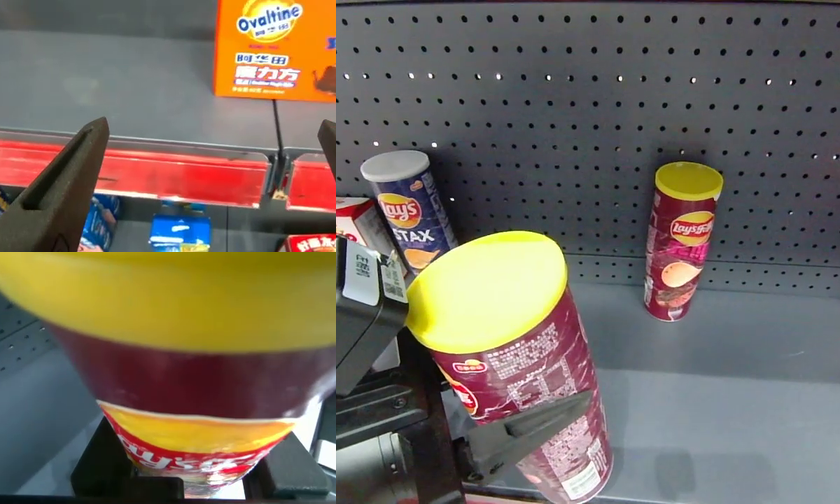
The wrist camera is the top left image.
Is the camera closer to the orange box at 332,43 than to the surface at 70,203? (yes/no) No.
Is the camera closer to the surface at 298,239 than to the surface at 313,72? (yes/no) No.
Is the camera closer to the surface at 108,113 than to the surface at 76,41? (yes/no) Yes.
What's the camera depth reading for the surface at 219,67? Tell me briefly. About 8.6 in from the camera.
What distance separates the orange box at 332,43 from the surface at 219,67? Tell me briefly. Just about 3.3 in.
